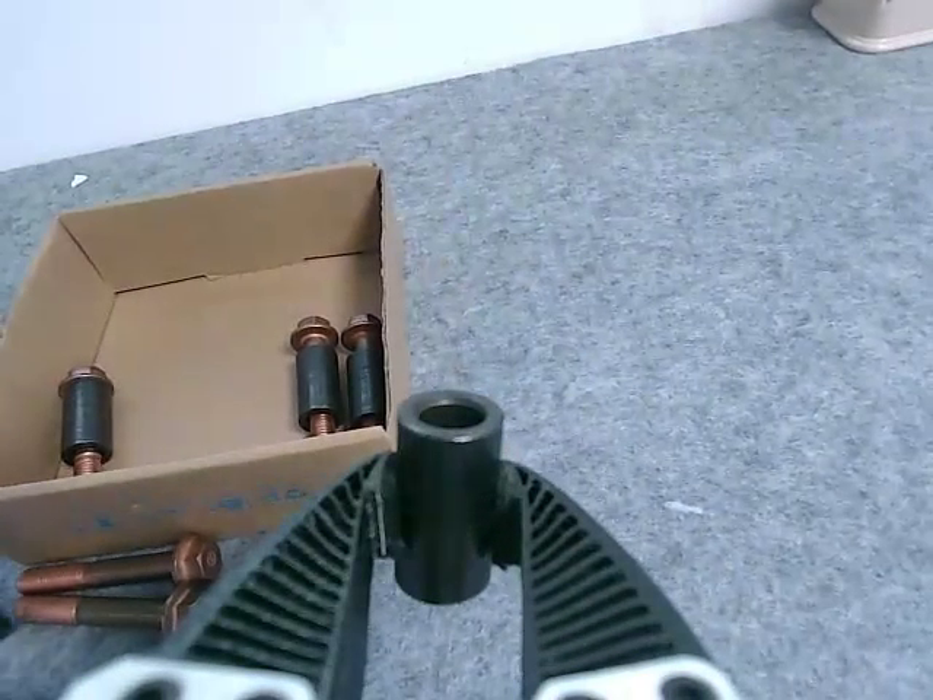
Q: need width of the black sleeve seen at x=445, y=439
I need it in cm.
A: ~1.6 cm.
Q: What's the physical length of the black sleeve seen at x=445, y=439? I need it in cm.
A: ~3.7 cm.
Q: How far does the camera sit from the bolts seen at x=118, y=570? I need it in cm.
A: ~23.8 cm.
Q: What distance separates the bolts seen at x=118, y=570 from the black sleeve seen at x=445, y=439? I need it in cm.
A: ~19.7 cm.
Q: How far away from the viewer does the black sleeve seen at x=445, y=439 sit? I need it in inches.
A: ~3.9 in.
